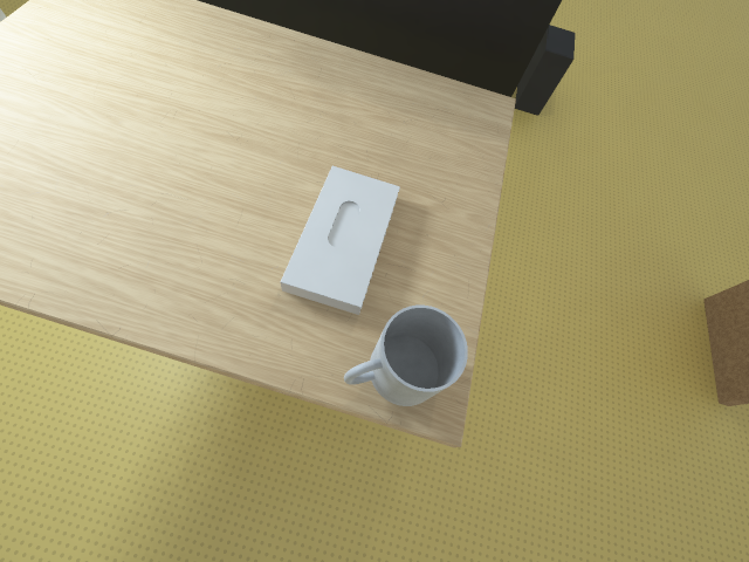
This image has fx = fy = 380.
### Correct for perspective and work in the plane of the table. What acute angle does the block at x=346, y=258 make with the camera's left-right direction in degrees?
74°.

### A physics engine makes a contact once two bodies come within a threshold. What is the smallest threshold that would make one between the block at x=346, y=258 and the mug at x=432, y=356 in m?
0.04 m.

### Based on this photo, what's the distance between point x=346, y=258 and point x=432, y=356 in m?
0.17 m.

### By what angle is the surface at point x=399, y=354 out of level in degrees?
0°.

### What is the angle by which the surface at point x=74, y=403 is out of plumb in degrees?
90°.

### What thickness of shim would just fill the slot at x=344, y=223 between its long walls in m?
0.03 m.

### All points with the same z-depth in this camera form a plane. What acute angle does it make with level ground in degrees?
27°.

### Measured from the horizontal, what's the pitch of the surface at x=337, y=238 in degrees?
1°.

